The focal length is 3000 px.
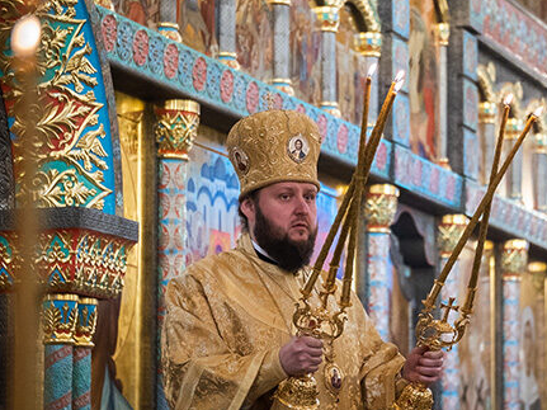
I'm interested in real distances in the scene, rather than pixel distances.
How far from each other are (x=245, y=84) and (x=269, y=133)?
26.2ft

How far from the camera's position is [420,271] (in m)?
24.7

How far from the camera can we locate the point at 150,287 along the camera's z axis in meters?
15.8

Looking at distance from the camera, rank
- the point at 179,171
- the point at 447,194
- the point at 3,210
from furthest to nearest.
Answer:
1. the point at 447,194
2. the point at 179,171
3. the point at 3,210

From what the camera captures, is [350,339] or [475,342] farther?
[475,342]

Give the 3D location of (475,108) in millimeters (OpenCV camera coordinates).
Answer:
(1707, -816, 25345)

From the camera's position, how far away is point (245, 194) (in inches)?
370

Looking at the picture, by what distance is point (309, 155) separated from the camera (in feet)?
30.9

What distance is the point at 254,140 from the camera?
9.35m

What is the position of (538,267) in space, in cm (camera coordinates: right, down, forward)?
(272, 64, 3073)

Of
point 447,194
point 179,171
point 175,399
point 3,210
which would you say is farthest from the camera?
point 447,194

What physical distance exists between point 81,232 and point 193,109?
352 cm

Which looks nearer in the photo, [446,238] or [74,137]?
[74,137]

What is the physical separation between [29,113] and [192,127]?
39.3 ft

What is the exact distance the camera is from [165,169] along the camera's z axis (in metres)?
15.9

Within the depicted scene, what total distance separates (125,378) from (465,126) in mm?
9851

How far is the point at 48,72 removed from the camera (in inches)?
503

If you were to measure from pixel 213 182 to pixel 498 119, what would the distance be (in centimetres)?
1057

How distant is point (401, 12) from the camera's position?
874 inches

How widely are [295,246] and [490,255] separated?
1894 centimetres

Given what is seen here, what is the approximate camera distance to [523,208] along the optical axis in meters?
28.2

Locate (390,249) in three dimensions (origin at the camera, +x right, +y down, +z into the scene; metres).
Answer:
(0.93, 0.35, 23.84)

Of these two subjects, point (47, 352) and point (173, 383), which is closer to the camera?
point (173, 383)
